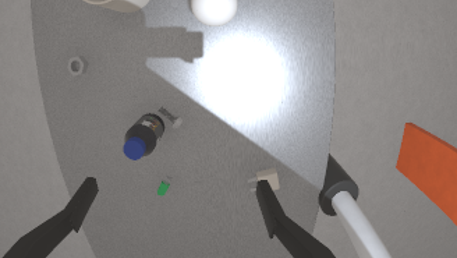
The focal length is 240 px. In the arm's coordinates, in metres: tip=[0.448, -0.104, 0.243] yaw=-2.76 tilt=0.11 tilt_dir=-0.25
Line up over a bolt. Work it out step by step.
Bolt: pixel (172, 117)
Spot straight below the gripper: (203, 89)
Offset right in the image: about -0.050 m
Offset up in the image: about -0.045 m
Image right, in the arm's axes = (cos(yaw), sin(yaw)) = (cos(-2.76), sin(-2.76)) = (-0.928, -0.372)
Image up, in the arm's axes = (-sin(yaw), cos(yaw)) = (0.372, -0.928)
Move = offset right * image right + offset up * image up = -0.050 * (-0.928, -0.372) + (-0.045) * (0.372, -0.928) = (0.030, 0.060) m
Target = tip + move = (0.448, -0.104) + (0.030, 0.060) = (0.478, -0.044) m
Length of the move = sqrt(0.030^2 + 0.060^2) = 0.067 m
Already lined up (within 0.02 m)? 0.067 >= 0.02, so no
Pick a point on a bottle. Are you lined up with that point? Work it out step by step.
Bottle: pixel (144, 137)
Spot straight below the gripper: (203, 89)
Offset right in the image: about -0.079 m
Offset up in the image: about -0.055 m
Image right, in the arm's axes = (cos(yaw), sin(yaw)) = (cos(-2.76), sin(-2.76)) = (-0.928, -0.372)
Image up, in the arm's axes = (-sin(yaw), cos(yaw)) = (0.372, -0.928)
Move = offset right * image right + offset up * image up = -0.079 * (-0.928, -0.372) + (-0.055) * (0.372, -0.928) = (0.053, 0.080) m
Target = tip + move = (0.448, -0.104) + (0.053, 0.080) = (0.501, -0.024) m
Length of the move = sqrt(0.053^2 + 0.080^2) = 0.096 m
Lined up (within 0.02 m)? 0.096 >= 0.02, so no
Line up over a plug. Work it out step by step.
Plug: pixel (269, 176)
Spot straight below the gripper: (203, 89)
Offset right in the image: about 0.119 m
Offset up in the image: about -0.143 m
Image right, in the arm's axes = (cos(yaw), sin(yaw)) = (cos(-2.76), sin(-2.76)) = (-0.928, -0.372)
Image up, in the arm's axes = (-sin(yaw), cos(yaw)) = (0.372, -0.928)
Move = offset right * image right + offset up * image up = 0.119 * (-0.928, -0.372) + (-0.143) * (0.372, -0.928) = (-0.164, 0.088) m
Target = tip + move = (0.448, -0.104) + (-0.164, 0.088) = (0.284, -0.016) m
Length of the move = sqrt((-0.164)^2 + 0.088^2) = 0.186 m
Already lined up (within 0.02 m)? 0.186 >= 0.02, so no
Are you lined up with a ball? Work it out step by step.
Ball: pixel (213, 4)
Spot straight below the gripper: (203, 89)
Offset right in the image: about 0.015 m
Offset up in the image: about 0.126 m
Image right, in the arm's axes = (cos(yaw), sin(yaw)) = (cos(-2.76), sin(-2.76)) = (-0.928, -0.372)
Image up, in the arm's axes = (-sin(yaw), cos(yaw)) = (0.372, -0.928)
Move = offset right * image right + offset up * image up = 0.015 * (-0.928, -0.372) + 0.126 * (0.372, -0.928) = (0.033, -0.123) m
Target = tip + move = (0.448, -0.104) + (0.033, -0.123) = (0.481, -0.227) m
Length of the move = sqrt(0.033^2 + (-0.123)^2) = 0.127 m
Lined up (within 0.02 m)? 0.127 >= 0.02, so no
